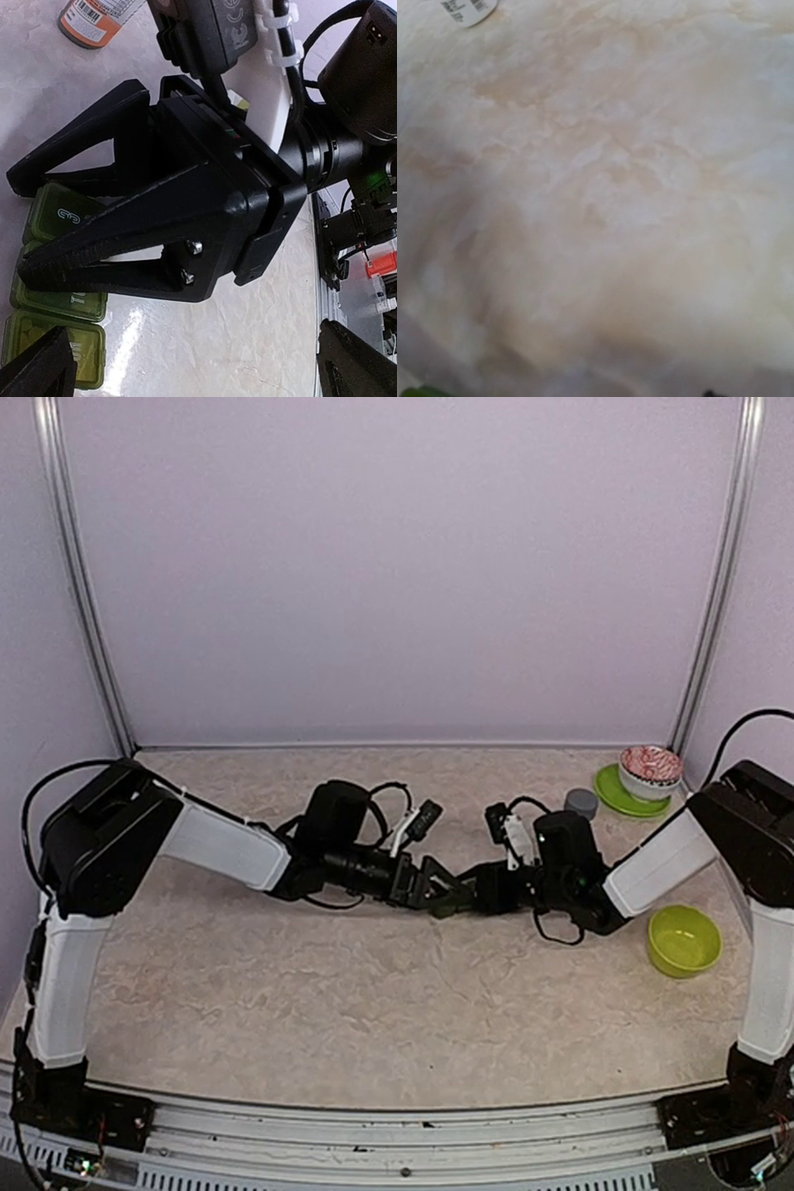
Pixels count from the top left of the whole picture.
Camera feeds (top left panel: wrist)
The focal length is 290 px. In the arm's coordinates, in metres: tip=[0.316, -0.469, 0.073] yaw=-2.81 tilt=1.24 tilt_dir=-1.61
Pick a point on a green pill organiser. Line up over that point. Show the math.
Green pill organiser: pixel (62, 302)
Spot straight below the gripper: (104, 352)
Error right in the picture ≈ -0.035 m
Error up in the picture ≈ 0.015 m
Picture right, in the arm's axes = (cos(yaw), sin(yaw)) = (cos(-2.81), sin(-2.81)) = (-0.946, -0.326)
Picture up, in the arm's axes = (-sin(yaw), cos(yaw)) = (0.326, -0.946)
Move = error right × picture right + error up × picture up = -0.035 × (-0.946, -0.326) + 0.015 × (0.326, -0.946) = (0.038, -0.003) m
New position = tip + move = (0.316, -0.469) + (0.038, -0.003) = (0.354, -0.472) m
Length of the move = √(0.038² + (-0.003)²) = 0.038 m
Lined up before moving (within 0.02 m)? 0.038 ≥ 0.02, so no
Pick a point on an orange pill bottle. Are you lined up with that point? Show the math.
Orange pill bottle: pixel (95, 18)
Spot straight below the gripper: (104, 352)
Error right in the picture ≈ -0.074 m
Error up in the picture ≈ 0.212 m
Picture right, in the arm's axes = (cos(yaw), sin(yaw)) = (cos(-2.81), sin(-2.81)) = (-0.946, -0.326)
Picture up, in the arm's axes = (-sin(yaw), cos(yaw)) = (0.326, -0.946)
Move = error right × picture right + error up × picture up = -0.074 × (-0.946, -0.326) + 0.212 × (0.326, -0.946) = (0.139, -0.176) m
New position = tip + move = (0.316, -0.469) + (0.139, -0.176) = (0.455, -0.645) m
Length of the move = √(0.139² + (-0.176)²) = 0.224 m
Lined up (within 0.02 m)? 0.224 ≥ 0.02, so no
